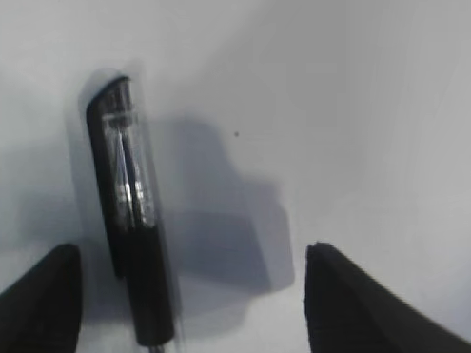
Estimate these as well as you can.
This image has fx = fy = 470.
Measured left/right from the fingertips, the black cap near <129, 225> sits 1.6 cm left.
